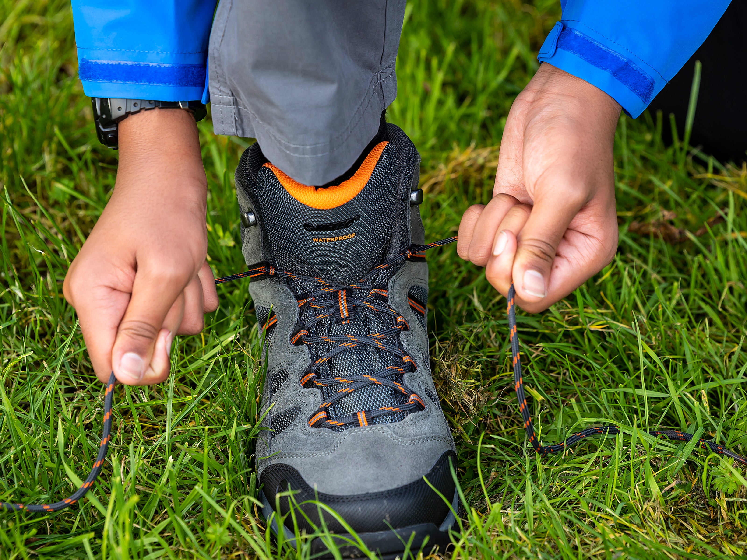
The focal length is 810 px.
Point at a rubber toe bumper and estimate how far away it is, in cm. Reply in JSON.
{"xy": [369, 504], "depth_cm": 41.2}
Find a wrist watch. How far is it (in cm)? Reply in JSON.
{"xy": [128, 107], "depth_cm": 43.7}
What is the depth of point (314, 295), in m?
0.495
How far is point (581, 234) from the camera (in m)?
0.435
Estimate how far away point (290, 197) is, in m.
0.459
